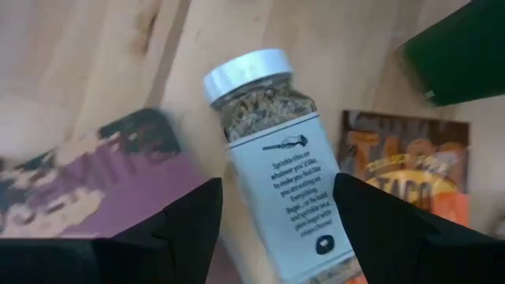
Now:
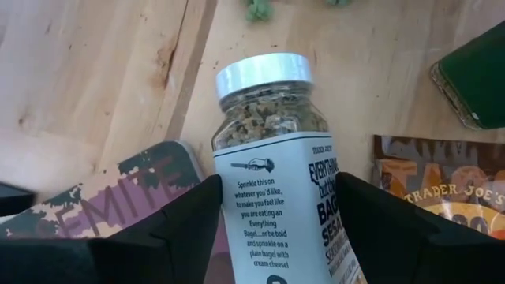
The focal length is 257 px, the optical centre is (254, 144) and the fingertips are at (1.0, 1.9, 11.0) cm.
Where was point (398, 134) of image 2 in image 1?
[366, 108]
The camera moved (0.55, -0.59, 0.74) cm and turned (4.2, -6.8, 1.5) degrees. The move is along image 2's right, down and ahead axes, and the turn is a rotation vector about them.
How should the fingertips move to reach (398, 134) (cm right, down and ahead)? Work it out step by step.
In image 1: (366, 108)
Lens distortion: small
With the camera's turn undone = (366, 108) rotated by (-4.2, 6.8, -1.5) degrees = (403, 122)
Disparity in y = 122 - 134 = -12 px
Pixels from centre = 122 - 144 = -22 px
Depth = (focal length * move down - pixels from centre * move ahead) / disparity = (257 * (-0.59) - (-22) * 0.74) / (-12) = (-151.63 - (-16.28)) / (-12) = -135.35 / (-12) = 11.3 cm
Right of the camera = (x - centre x) * depth / focal length = (398 - 254) * 11.3 / 257 = 6.3 cm
Down from the camera = (y - centre y) * depth / focal length = (134 - 144) * 11.3 / 257 = -0.4 cm
From the fingertips = (right, down, depth) - fingertips = (6.3, -0.4, 11.3) - (1.0, 1.9, 11.0) = (5.3, -2.3, 0.3) cm
Is that point where the fingertips would close? no
